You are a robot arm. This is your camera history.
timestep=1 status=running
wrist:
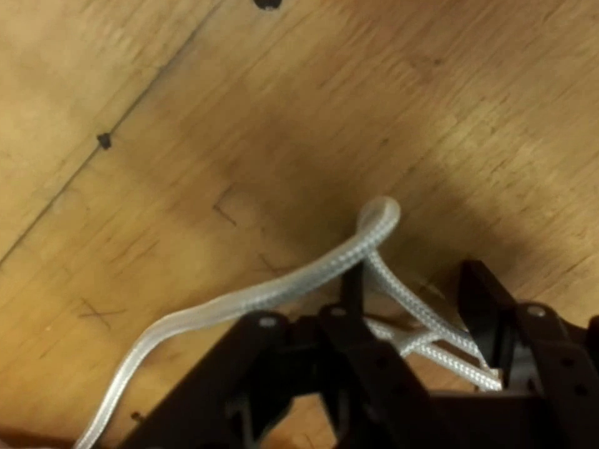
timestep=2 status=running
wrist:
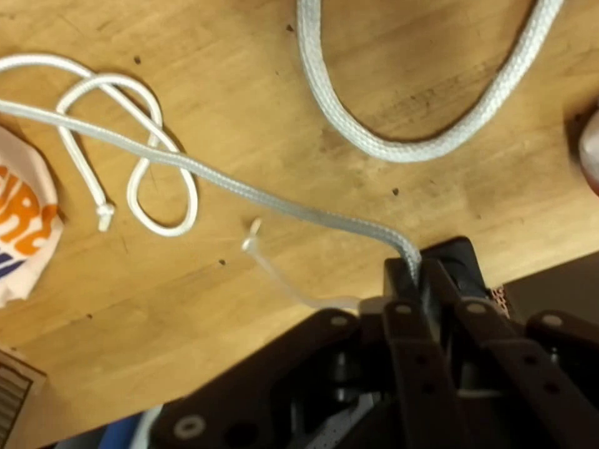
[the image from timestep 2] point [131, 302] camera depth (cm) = 41.3
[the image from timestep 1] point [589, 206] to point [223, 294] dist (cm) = 13.6
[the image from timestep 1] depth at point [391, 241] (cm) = 16.3
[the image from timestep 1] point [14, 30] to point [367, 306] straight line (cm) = 14.5
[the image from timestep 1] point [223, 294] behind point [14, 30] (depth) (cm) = 3.1
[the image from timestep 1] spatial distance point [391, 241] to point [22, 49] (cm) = 13.3
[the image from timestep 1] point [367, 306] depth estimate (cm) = 17.1
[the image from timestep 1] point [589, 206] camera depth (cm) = 15.5
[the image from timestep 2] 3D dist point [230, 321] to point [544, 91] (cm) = 32.5
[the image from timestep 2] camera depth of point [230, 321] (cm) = 43.7
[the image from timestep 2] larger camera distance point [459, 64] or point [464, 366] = point [459, 64]
